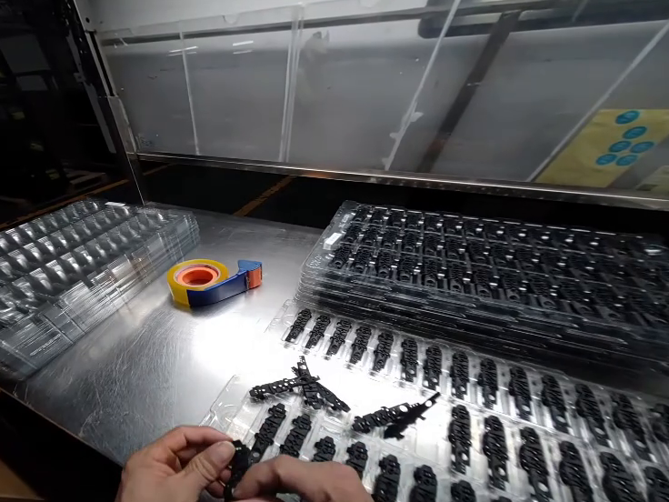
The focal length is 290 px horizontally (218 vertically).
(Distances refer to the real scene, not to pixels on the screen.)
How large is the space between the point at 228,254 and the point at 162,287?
179 mm

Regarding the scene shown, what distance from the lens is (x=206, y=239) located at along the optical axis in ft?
2.133

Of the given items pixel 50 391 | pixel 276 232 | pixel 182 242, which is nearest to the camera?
pixel 50 391

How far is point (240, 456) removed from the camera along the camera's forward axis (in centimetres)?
21.0

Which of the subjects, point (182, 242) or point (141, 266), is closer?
point (141, 266)

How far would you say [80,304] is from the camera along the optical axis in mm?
317

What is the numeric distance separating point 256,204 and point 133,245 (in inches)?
78.91

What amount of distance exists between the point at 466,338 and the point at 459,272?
0.123 meters

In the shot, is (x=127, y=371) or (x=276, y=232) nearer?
(x=127, y=371)

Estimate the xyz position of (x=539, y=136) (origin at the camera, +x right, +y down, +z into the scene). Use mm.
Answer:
(287, -224, 611)

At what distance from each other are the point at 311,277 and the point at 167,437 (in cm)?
32.8

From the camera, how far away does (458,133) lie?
0.614 meters

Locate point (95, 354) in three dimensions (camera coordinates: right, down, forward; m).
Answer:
(-0.336, 0.199, 0.314)

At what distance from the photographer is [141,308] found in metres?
0.447

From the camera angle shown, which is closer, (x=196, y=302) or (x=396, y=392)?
(x=396, y=392)

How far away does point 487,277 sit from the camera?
0.499 metres

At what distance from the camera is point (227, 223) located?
28.66 inches

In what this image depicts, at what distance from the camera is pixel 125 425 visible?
24.9cm

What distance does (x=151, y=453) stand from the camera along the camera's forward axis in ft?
0.554

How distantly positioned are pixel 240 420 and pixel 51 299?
1.078 feet

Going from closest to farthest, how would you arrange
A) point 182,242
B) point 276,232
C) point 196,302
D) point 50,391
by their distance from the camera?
point 50,391, point 196,302, point 182,242, point 276,232

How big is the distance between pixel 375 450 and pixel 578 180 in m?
0.613

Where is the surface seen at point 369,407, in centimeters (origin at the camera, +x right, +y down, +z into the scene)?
(4.1, 24.2, 34.8)
